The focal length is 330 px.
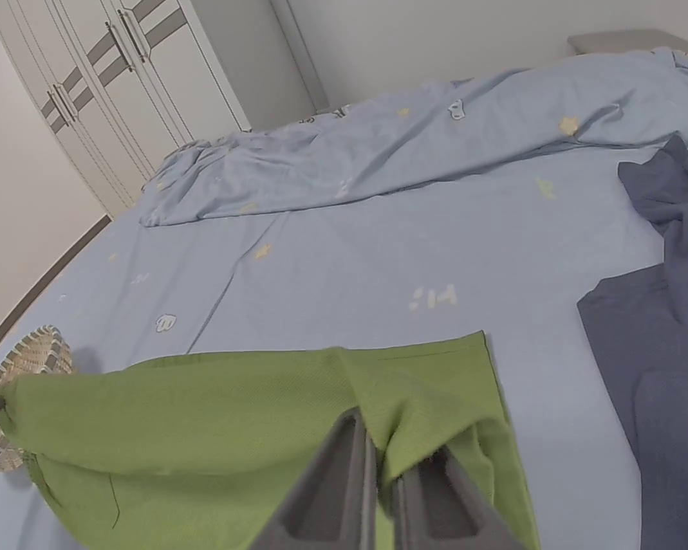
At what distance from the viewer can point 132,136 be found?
4.693 ft

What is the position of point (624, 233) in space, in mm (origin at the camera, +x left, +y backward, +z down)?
(-306, -288, -39)

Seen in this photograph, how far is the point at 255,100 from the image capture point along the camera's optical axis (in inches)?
46.90

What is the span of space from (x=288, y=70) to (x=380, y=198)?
120.9cm

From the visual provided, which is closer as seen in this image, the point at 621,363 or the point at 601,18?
the point at 621,363

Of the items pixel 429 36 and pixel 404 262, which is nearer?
pixel 404 262

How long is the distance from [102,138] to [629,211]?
2.17 metres

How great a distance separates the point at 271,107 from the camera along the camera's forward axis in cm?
127.8

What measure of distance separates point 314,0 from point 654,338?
1621 millimetres

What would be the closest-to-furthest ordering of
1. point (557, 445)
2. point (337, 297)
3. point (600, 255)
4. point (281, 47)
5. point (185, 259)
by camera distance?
point (557, 445) < point (600, 255) < point (337, 297) < point (185, 259) < point (281, 47)

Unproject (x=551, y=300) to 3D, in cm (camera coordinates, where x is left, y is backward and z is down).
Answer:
(-19.5, -28.0, 2.7)

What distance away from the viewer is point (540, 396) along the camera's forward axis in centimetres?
22.8

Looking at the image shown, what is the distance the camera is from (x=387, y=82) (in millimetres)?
1354

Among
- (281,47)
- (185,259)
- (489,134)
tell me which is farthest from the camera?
(281,47)

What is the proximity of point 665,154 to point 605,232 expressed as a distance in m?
0.19

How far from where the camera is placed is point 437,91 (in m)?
0.63

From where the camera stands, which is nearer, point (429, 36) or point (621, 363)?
point (621, 363)

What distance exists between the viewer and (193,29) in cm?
94.4

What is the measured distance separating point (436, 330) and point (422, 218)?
0.616 feet

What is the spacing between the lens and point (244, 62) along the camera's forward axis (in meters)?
1.12

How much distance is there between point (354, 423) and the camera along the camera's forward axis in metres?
0.09

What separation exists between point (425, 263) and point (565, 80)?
0.43 meters

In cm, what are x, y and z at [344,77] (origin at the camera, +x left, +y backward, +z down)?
(1.1, -140.4, -92.1)
